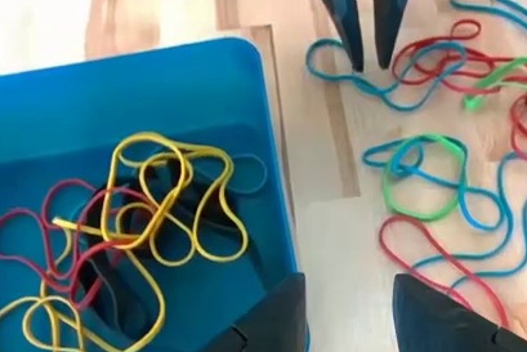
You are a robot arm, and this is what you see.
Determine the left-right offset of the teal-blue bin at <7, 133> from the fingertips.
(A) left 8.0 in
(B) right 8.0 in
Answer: (A) left 8.0 in
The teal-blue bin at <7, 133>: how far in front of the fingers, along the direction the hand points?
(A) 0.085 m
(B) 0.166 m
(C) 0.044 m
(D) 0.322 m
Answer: (B) 0.166 m
